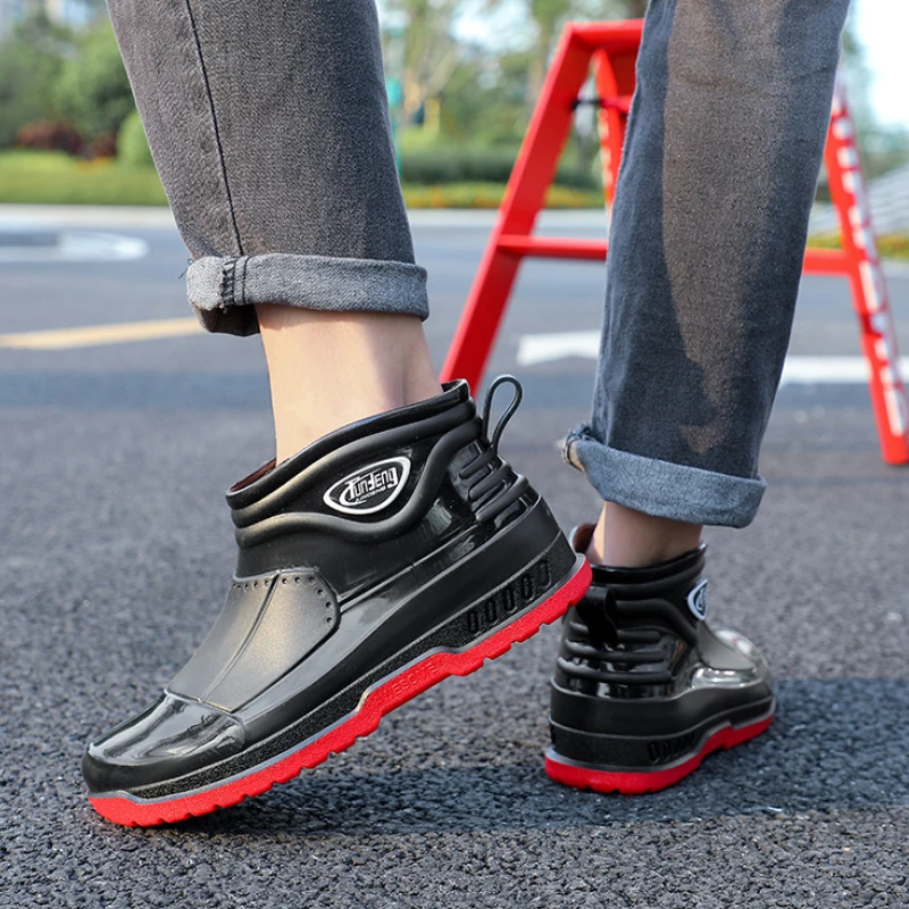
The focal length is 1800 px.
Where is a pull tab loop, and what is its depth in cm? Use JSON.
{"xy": [507, 410], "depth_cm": 110.2}
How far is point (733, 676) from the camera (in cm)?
118.4
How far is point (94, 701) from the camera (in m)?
1.232
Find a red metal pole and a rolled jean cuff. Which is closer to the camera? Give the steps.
Red metal pole: pixel (519, 209), depth ≈ 210.6 cm
Rolled jean cuff: pixel (300, 286), depth ≈ 100.5 cm
Comparison: 100.5 < 210.6
Closer: rolled jean cuff
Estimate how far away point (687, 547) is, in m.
1.154
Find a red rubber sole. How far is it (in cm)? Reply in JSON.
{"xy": [351, 725], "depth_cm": 102.2}
